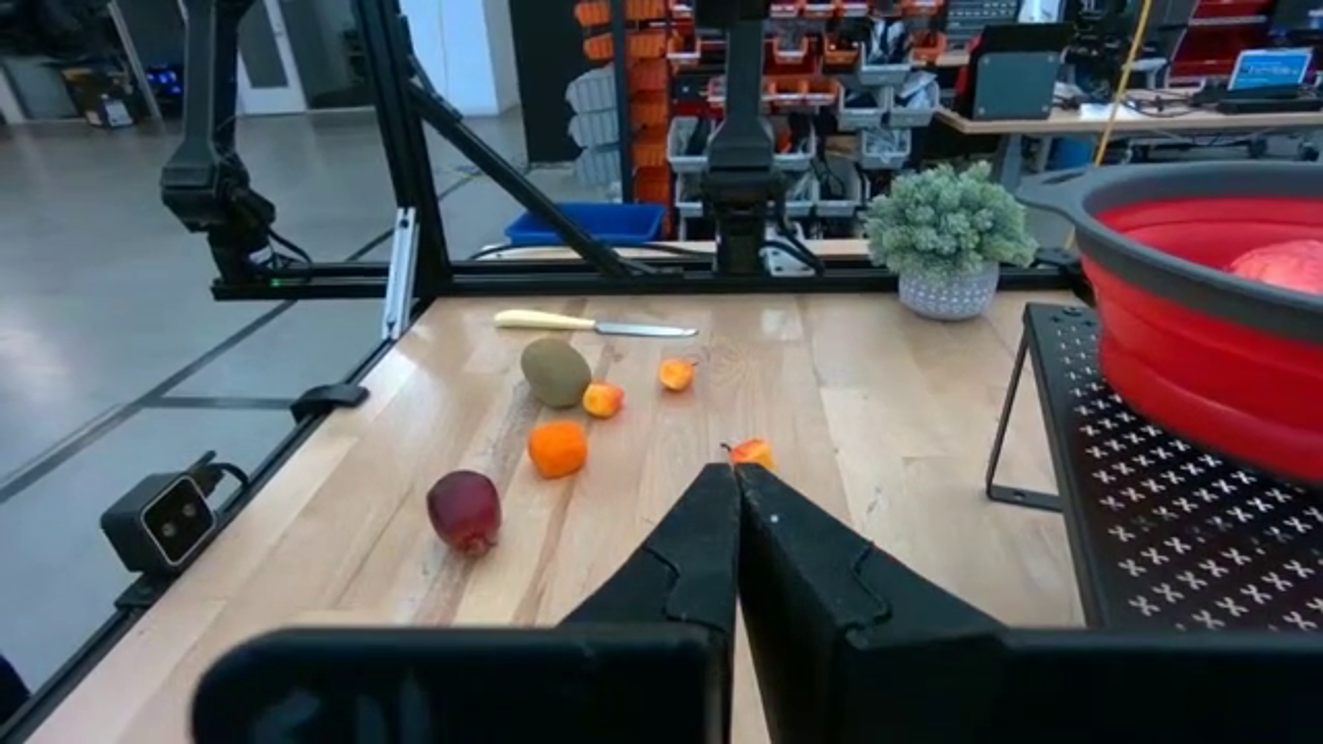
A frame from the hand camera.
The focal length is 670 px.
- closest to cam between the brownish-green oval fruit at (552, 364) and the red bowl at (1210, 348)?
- the red bowl
